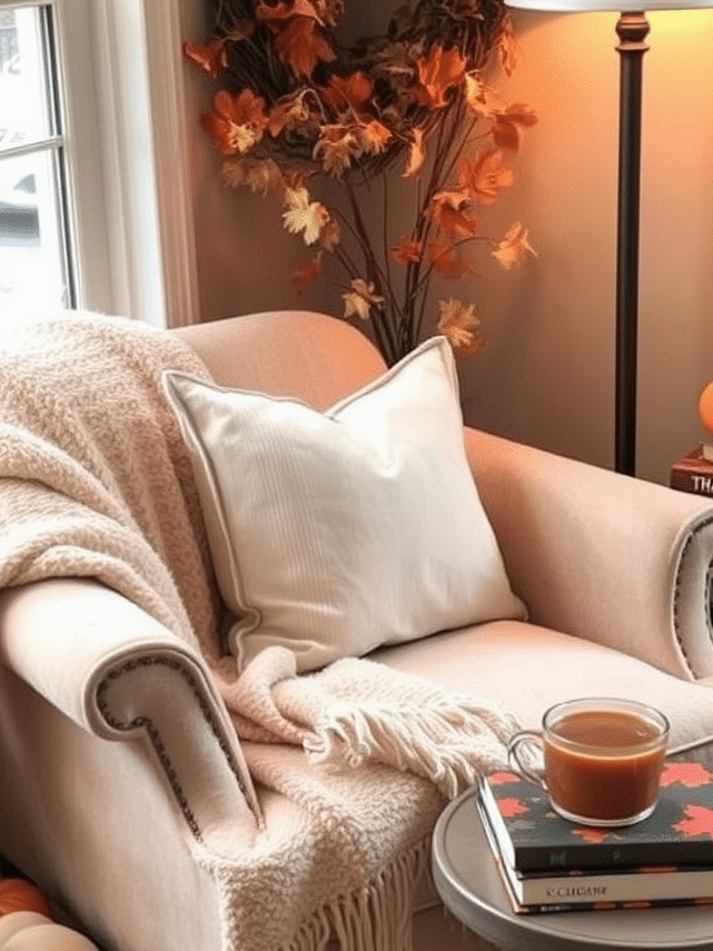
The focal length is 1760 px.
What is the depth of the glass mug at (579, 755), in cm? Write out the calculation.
Endpoints: (508, 756), (666, 756)
Actual size ≈ 15.3 cm
Size in pixels = 666 - 508 = 158 px
Depth = focal length · actual size / size in pixels = 1760 · 15.3 / 158 = 170.4 cm
